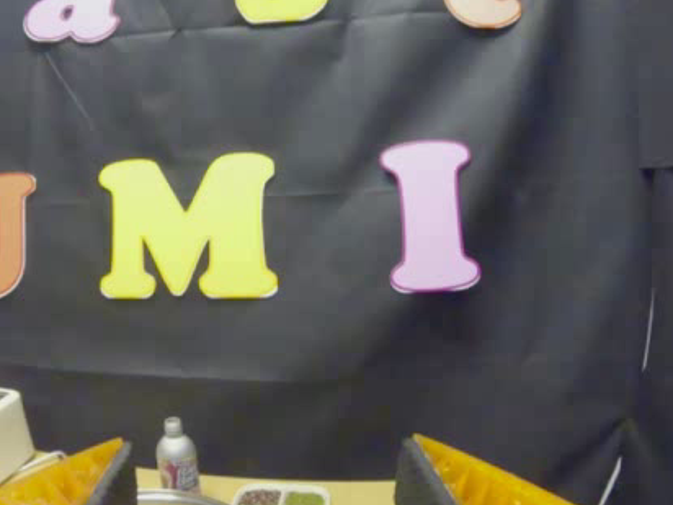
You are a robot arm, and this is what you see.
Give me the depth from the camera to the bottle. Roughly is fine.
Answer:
Around 733 mm
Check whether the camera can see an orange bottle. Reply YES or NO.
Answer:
NO
